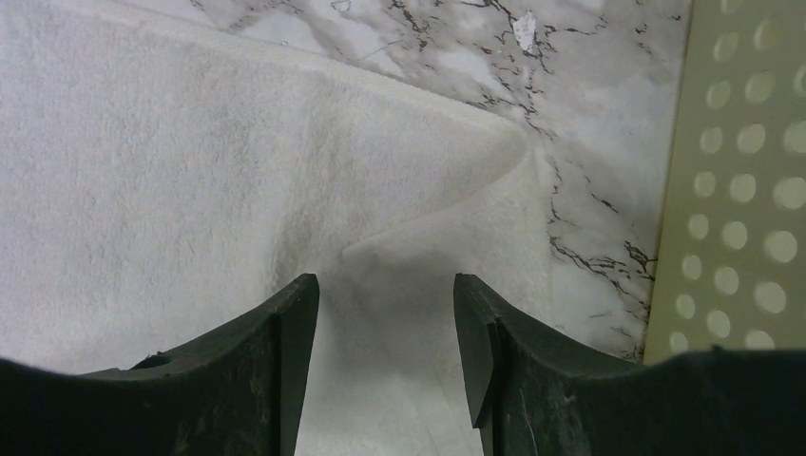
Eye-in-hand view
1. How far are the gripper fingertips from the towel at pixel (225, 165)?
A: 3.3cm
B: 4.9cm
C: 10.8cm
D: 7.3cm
D
